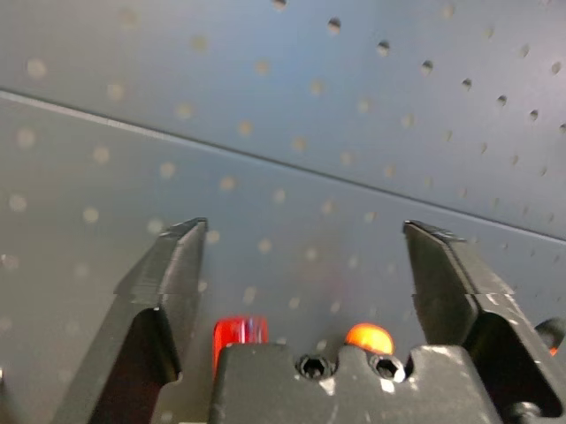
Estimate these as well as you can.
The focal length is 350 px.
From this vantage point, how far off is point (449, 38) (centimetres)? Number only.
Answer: 16.0
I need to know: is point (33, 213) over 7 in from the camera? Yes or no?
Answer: no
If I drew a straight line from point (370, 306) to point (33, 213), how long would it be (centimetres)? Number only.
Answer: 16.4
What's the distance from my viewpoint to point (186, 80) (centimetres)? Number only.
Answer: 13.2
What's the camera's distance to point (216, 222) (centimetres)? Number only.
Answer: 15.1
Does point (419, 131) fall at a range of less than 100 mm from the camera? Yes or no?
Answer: no
